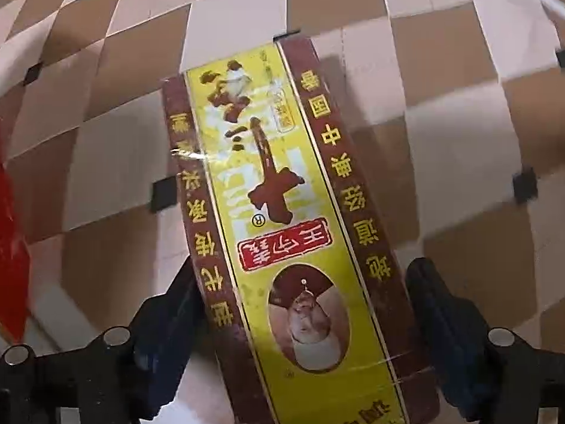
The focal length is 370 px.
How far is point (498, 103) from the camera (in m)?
0.099
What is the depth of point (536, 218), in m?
0.087
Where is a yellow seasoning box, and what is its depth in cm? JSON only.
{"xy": [293, 241], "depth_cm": 7.3}
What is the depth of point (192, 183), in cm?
7.8
